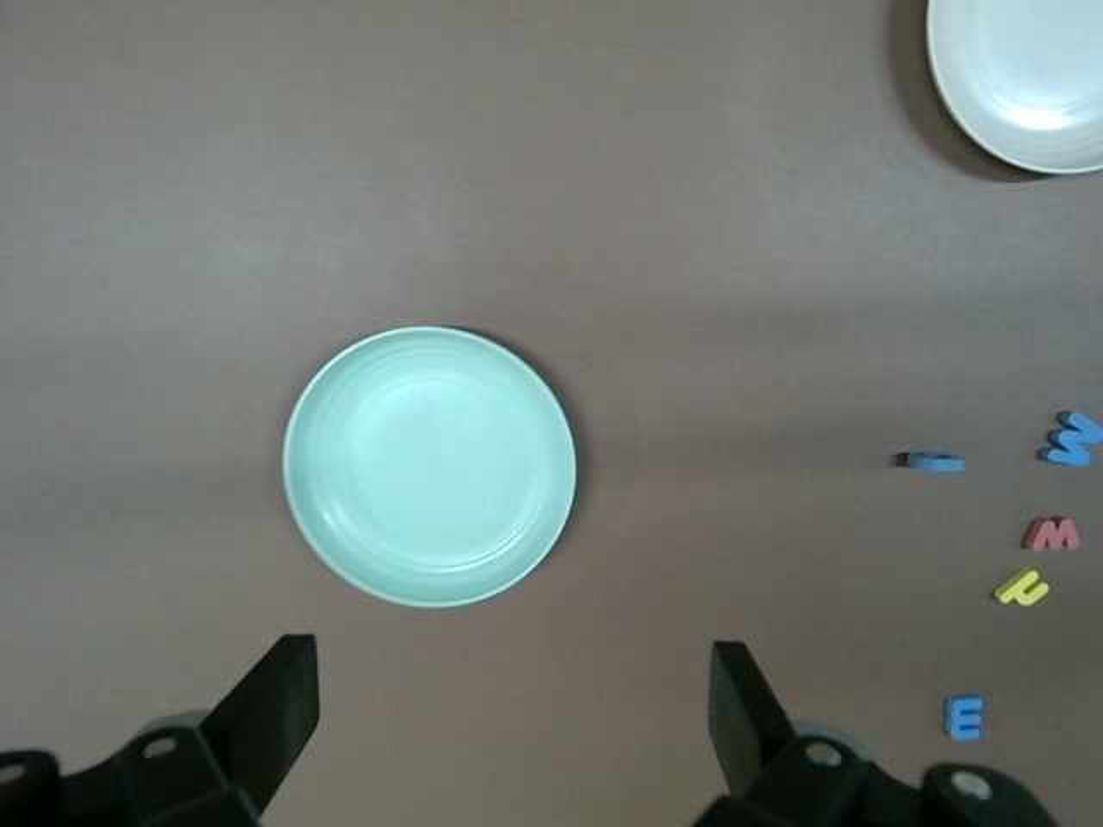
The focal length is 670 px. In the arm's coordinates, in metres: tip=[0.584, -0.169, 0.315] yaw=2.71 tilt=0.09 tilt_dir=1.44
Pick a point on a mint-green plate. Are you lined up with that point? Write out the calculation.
Mint-green plate: pixel (431, 448)
Going straight down, the gripper lands at: (530, 430)
Offset right in the picture ≈ -0.071 m
Offset up in the picture ≈ -0.012 m
Picture right, in the arm's axes = (cos(yaw), sin(yaw)) = (cos(2.71), sin(2.71)) = (-0.908, 0.418)
Picture up, in the arm's axes = (-sin(yaw), cos(yaw)) = (-0.418, -0.908)
Move = offset right × picture right + offset up × picture up = -0.071 × (-0.908, 0.418) + (-0.012) × (-0.418, -0.908) = (0.069, -0.019) m
Goal = tip + move = (0.584, -0.169) + (0.069, -0.019) = (0.653, -0.188) m
Distance to move = √(0.069² + (-0.019)²) = 0.072 m
Lined up (within 0.02 m)? 0.072 ≥ 0.02, so no
